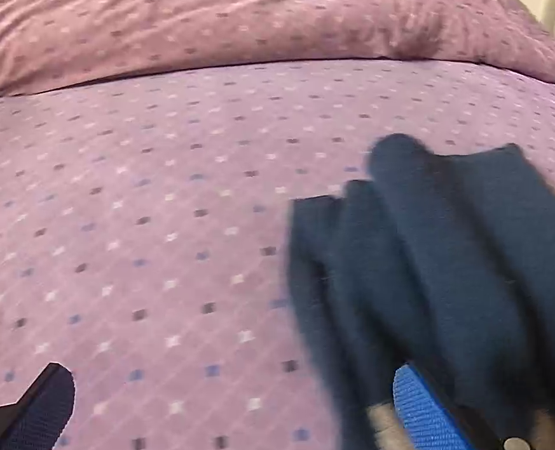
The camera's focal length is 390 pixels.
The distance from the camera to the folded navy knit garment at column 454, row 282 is 8.1 in.
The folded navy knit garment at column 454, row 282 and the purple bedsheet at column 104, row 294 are 9.9 in apart.
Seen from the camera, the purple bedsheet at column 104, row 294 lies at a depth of 11.2 in.
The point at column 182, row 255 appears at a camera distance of 12.5 in.
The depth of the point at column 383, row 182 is 11.1 in.
